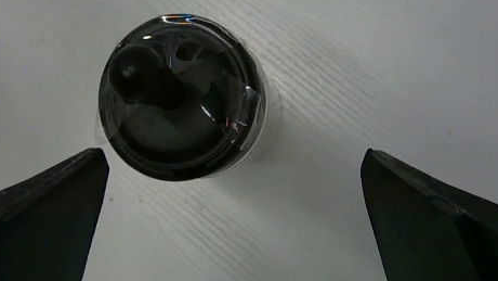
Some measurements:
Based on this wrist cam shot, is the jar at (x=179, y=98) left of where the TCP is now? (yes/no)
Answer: yes
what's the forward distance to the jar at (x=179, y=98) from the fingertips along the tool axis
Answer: ~0.5 inches
